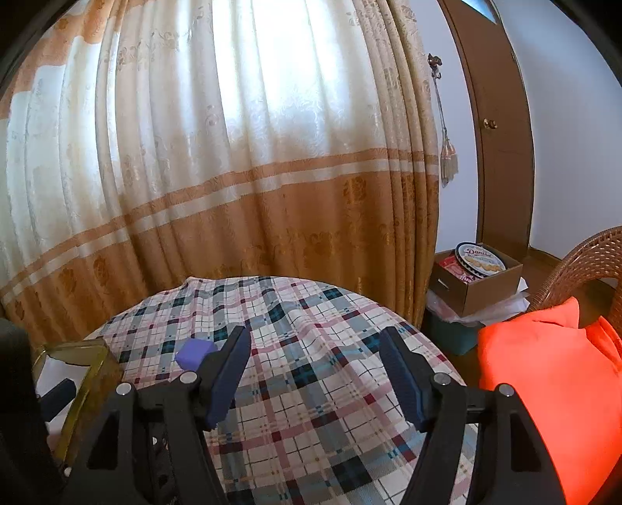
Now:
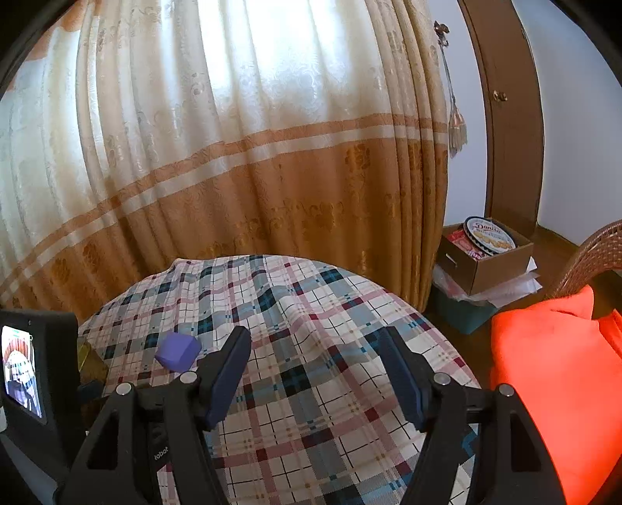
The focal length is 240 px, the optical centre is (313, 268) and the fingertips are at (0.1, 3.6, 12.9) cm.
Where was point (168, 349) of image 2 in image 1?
[186, 353]
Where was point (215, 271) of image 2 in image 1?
[228, 289]
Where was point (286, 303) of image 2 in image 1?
[294, 316]
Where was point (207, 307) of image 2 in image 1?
[222, 319]
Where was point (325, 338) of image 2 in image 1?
[328, 341]
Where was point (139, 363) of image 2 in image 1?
[157, 366]
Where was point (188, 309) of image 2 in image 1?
[204, 320]
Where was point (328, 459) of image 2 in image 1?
[334, 436]
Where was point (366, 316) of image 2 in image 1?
[363, 324]
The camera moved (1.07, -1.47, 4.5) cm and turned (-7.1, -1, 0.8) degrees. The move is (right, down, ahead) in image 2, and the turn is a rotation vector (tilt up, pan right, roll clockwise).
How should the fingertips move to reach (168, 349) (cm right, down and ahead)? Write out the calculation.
Match in image 1: (186, 353)
Lens distortion: too large to triangulate
Depth by eye ~ 20.0 cm
Right of the camera ~ -14.8 cm
Down from the camera ~ 8.2 cm
Offset = (right, down, depth) - fingertips = (-14.8, 8.2, 20.0) - (0.1, 3.6, 12.9) = (-14.9, 4.6, 7.1) cm
If I closed now, would that point be between the fingertips? no
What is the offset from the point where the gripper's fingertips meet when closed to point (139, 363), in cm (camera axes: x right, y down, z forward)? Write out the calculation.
Match in image 1: (157, 366)
Lens distortion: too large to triangulate
Depth by eye ~ 20.7 cm
Right of the camera ~ -20.2 cm
Down from the camera ~ 11.1 cm
Offset = (right, down, depth) - fingertips = (-20.2, 11.1, 20.7) - (0.1, 3.6, 12.9) = (-20.3, 7.5, 7.8) cm
If I closed now, would that point be between the fingertips? no
